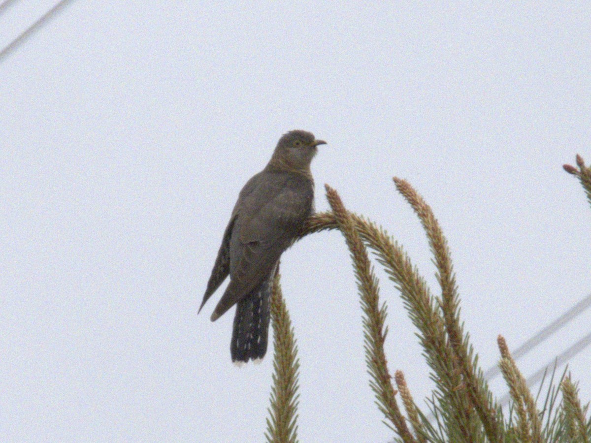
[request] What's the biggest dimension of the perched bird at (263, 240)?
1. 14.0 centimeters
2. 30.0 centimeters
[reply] 2. 30.0 centimeters
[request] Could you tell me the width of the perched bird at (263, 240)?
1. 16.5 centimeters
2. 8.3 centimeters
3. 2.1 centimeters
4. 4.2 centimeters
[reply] 2. 8.3 centimeters
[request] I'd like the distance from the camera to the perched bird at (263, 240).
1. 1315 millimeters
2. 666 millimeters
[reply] 1. 1315 millimeters
